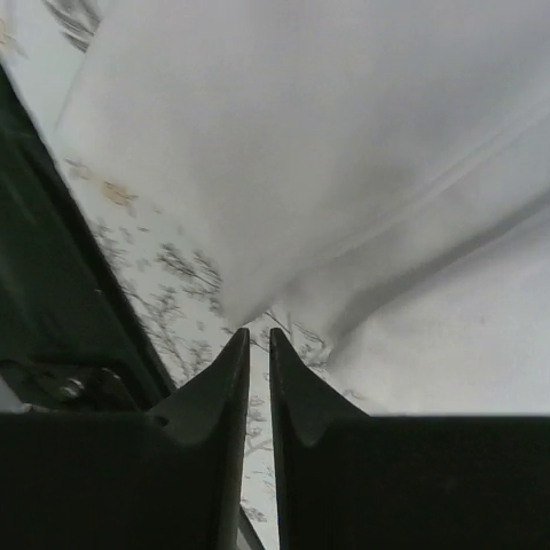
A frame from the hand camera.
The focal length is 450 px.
Would you say the cloth at <355, 149> is less than 10 centimetres from the gripper's fingertips?
yes
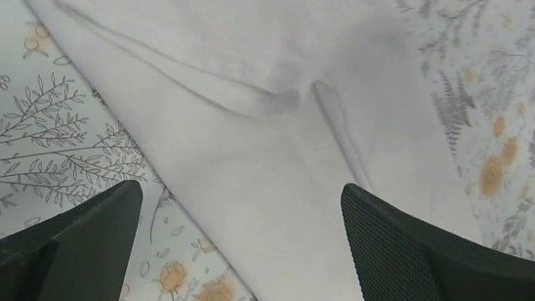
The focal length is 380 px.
Would you say the white cloth at <261, 182> is less than 7.8 centimetres from the gripper's fingertips?
no
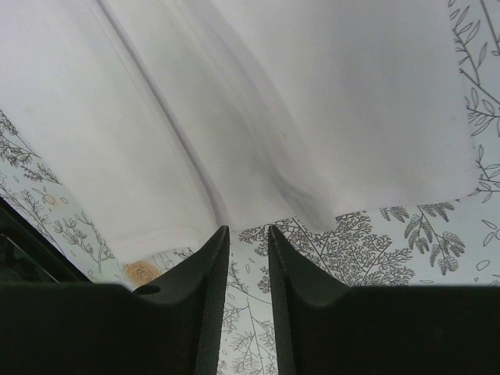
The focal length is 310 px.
Would you say the white cloth at <76, 98> is less than 24 centimetres from the gripper's fingertips?
yes
